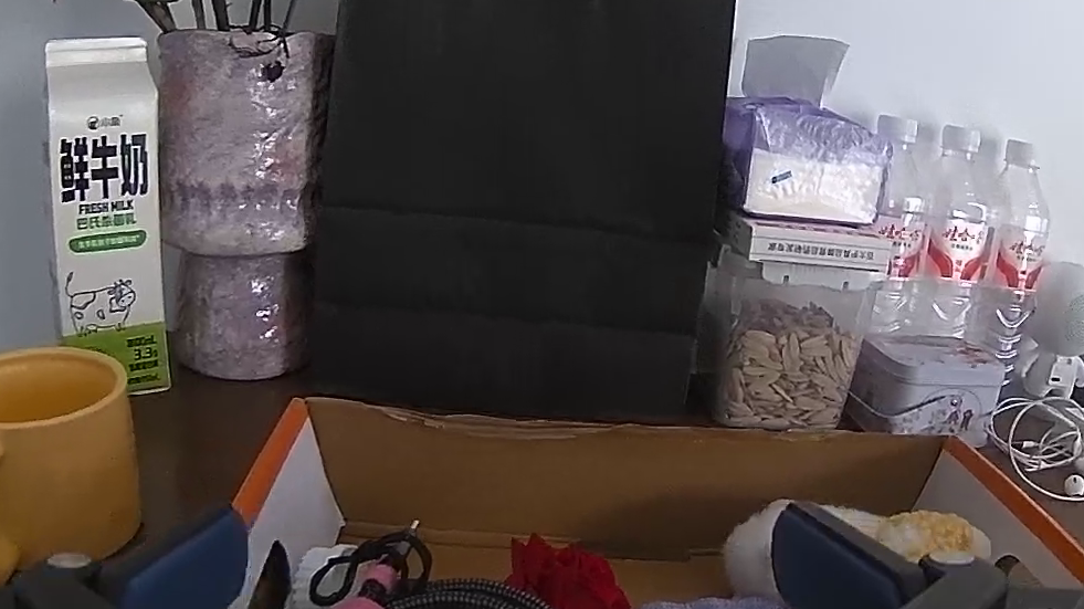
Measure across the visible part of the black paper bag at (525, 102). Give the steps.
Real size ≈ 24.5 cm
Edges: (333, 85), (721, 121)
Apparent size = √((721 - 333)² + (121 - 85)²) = 390 px
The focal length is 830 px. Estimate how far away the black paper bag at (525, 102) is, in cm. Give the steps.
Distance = focal length · real size / apparent size = 830 · 24.5 / 390 = 52.1 cm
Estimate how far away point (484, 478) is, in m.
0.375
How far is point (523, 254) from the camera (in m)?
0.526
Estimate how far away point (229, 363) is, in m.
0.549
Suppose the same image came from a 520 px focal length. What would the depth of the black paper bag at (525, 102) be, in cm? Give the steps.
Distance = focal length · real size / apparent size = 520 · 24.5 / 390 = 32.7 cm
